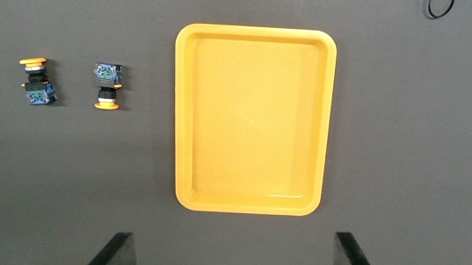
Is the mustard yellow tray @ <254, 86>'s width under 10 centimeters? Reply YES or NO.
NO
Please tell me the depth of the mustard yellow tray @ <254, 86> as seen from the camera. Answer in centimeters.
60.2 centimeters
